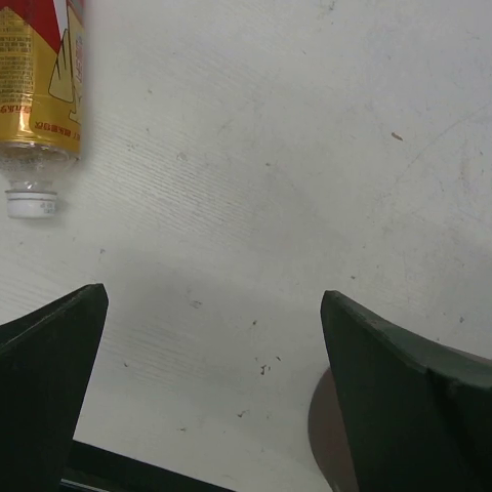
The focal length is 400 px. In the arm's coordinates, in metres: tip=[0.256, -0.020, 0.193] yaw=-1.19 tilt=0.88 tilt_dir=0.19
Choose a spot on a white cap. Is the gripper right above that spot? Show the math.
White cap: pixel (32, 205)
Spot straight below the gripper: (173, 266)
Offset right in the picture ≈ -0.095 m
Offset up in the picture ≈ 0.043 m
Picture right, in the arm's axes = (cos(yaw), sin(yaw)) = (cos(-1.19), sin(-1.19)) = (0.372, -0.928)
Picture up, in the arm's axes = (-sin(yaw), cos(yaw)) = (0.928, 0.372)
Move = offset right × picture right + offset up × picture up = -0.095 × (0.372, -0.928) + 0.043 × (0.928, 0.372) = (0.005, 0.104) m
Target = tip + move = (0.256, -0.020) + (0.005, 0.104) = (0.261, 0.084) m
Distance to move = √(0.005² + 0.104²) = 0.104 m
Lined up (within 0.02 m)? 0.104 ≥ 0.02, so no
